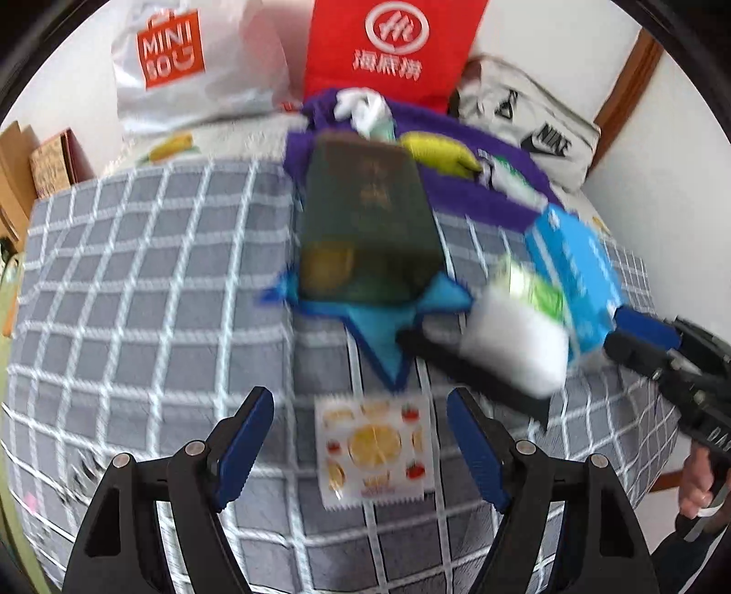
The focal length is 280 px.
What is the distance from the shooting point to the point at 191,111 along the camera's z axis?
233 millimetres

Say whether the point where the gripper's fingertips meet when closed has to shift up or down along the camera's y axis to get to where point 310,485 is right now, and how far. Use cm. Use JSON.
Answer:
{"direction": "down", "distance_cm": 5.3}

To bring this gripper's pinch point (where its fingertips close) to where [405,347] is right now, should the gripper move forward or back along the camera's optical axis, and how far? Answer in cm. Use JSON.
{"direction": "forward", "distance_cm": 4.4}

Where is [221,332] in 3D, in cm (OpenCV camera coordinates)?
(-8.6, 0.9, 15.8)

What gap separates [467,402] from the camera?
99 millimetres

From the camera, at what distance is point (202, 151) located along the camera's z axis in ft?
0.778

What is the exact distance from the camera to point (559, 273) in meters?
0.217

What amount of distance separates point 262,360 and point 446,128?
16.01 inches

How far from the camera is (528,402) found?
0.571 ft

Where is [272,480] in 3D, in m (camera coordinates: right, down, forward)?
(-0.046, 0.085, 0.123)

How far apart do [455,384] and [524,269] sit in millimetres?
125

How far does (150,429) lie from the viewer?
118mm

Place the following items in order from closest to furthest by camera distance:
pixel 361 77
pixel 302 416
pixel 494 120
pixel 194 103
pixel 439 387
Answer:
pixel 302 416
pixel 439 387
pixel 194 103
pixel 361 77
pixel 494 120

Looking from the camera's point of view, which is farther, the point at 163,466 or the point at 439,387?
the point at 439,387

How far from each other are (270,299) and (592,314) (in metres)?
0.249

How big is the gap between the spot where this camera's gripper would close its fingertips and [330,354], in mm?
43

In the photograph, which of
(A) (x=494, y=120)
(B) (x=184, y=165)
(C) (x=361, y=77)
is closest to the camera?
(B) (x=184, y=165)

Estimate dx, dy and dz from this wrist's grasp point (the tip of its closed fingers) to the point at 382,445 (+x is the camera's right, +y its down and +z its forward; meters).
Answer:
(0.012, 0.037, 0.016)

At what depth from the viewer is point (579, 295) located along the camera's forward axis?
0.191 metres

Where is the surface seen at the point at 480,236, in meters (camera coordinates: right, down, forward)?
(0.119, -0.081, 0.252)

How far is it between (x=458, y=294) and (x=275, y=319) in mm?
137

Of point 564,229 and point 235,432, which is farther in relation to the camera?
point 564,229

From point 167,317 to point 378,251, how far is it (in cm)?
14.1

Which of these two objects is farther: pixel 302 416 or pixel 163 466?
pixel 302 416

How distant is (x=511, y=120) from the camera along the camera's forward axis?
32.5 centimetres

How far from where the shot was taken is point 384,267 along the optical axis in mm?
150

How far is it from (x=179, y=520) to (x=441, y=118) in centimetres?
47.8
